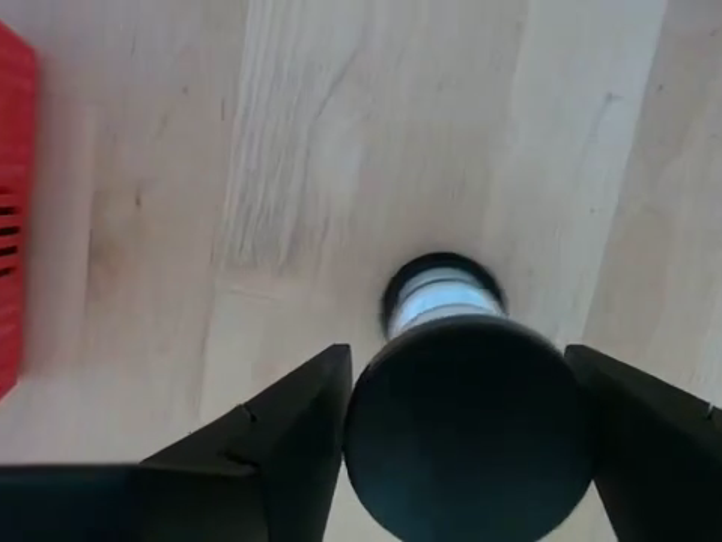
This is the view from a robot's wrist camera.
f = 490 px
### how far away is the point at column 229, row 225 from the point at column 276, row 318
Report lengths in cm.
3.8

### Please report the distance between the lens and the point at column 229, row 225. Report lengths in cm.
18.3

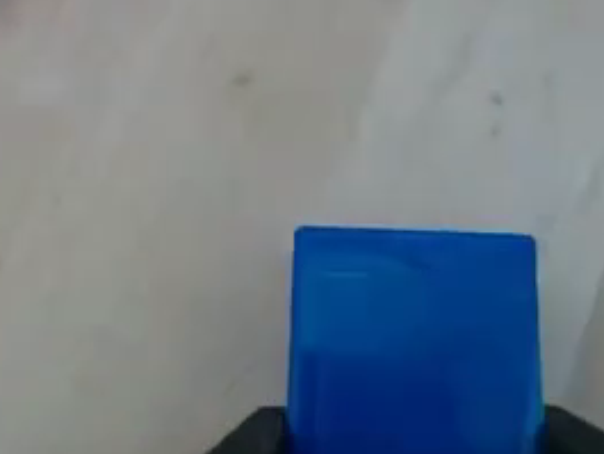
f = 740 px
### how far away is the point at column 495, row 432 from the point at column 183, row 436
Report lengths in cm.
4.8

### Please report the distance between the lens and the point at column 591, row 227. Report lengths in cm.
11.9

